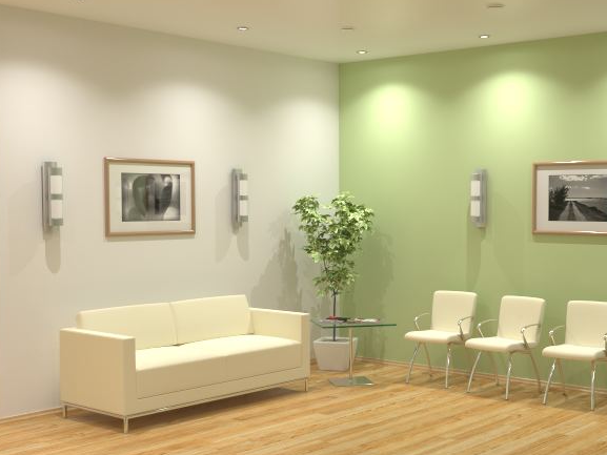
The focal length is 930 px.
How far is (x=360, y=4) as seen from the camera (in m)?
7.43

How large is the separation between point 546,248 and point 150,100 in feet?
13.0

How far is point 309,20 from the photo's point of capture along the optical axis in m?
8.12

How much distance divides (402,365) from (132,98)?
3.98m

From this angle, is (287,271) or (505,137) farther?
(287,271)

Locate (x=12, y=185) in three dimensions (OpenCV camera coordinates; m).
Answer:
(-2.33, -0.33, 7.79)

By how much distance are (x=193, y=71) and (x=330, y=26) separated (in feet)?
4.95

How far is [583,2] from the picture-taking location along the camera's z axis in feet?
23.5

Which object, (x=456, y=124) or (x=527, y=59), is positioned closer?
(x=527, y=59)

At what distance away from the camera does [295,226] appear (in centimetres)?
1014

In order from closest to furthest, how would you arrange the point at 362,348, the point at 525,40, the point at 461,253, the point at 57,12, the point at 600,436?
1. the point at 600,436
2. the point at 57,12
3. the point at 525,40
4. the point at 461,253
5. the point at 362,348

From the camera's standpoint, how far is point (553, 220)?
8749mm

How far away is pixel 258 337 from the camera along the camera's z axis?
8773 millimetres

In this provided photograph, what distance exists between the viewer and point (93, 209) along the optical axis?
8335 millimetres

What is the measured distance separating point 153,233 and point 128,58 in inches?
62.6

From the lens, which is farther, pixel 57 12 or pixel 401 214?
pixel 401 214

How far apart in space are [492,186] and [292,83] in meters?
2.45

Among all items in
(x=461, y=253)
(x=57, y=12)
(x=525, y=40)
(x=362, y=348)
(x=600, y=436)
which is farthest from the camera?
(x=362, y=348)

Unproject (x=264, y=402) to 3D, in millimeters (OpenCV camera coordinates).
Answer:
(-343, 1565, 8339)

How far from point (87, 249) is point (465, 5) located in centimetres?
382

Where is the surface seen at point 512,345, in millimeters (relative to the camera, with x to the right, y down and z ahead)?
(1893, 1067, 8290)

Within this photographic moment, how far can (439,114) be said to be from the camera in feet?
31.7

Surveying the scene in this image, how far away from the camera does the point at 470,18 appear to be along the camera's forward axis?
788 centimetres
